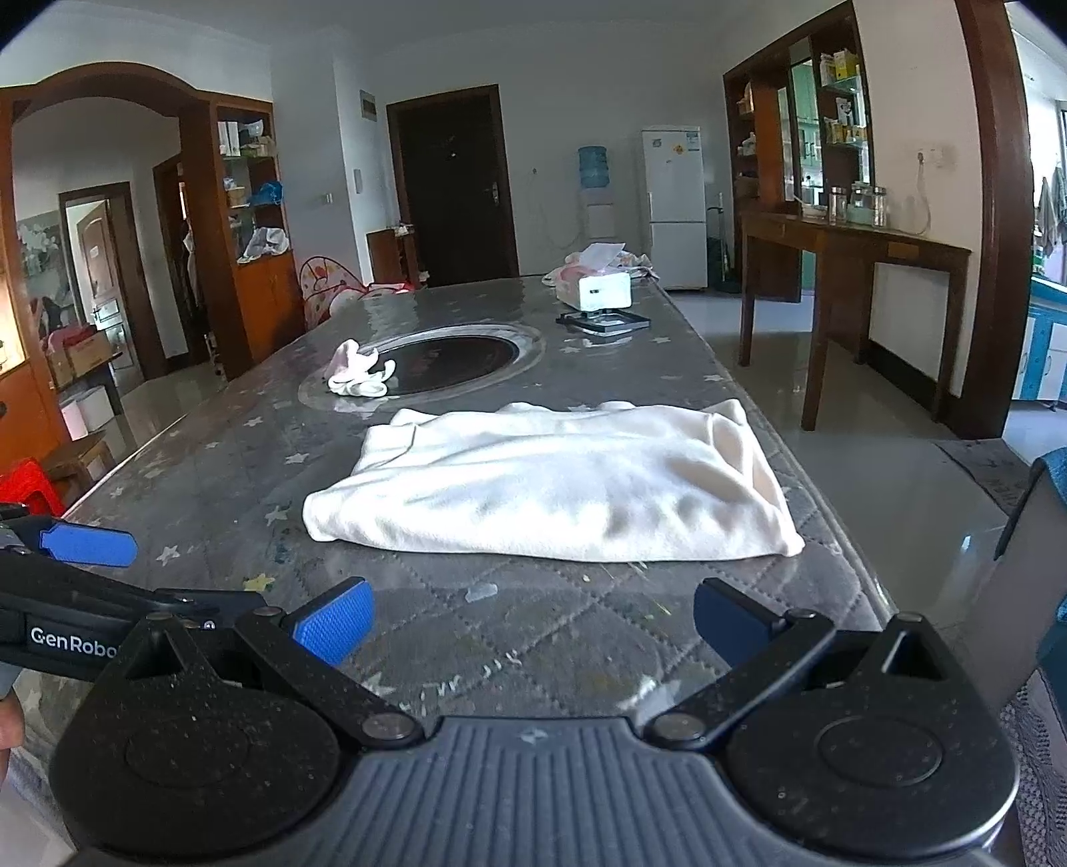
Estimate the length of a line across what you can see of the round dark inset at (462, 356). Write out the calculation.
Physical size ≈ 15.8 cm
Opposite edges: (395, 372), (514, 344)
Size in pixels = √((514 - 395)² + (372 - 344)²) = 122 px
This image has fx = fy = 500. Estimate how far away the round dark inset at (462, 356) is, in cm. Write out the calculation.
Depth = focal length · physical size / size in pixels = 500 · 15.8 / 122 = 64.8 cm
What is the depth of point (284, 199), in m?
3.245
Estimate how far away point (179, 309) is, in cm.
357.3
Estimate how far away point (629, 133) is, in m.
3.632
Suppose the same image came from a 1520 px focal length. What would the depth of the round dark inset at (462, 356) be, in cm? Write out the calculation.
Depth = focal length · physical size / size in pixels = 1520 · 15.8 / 122 = 196.9 cm
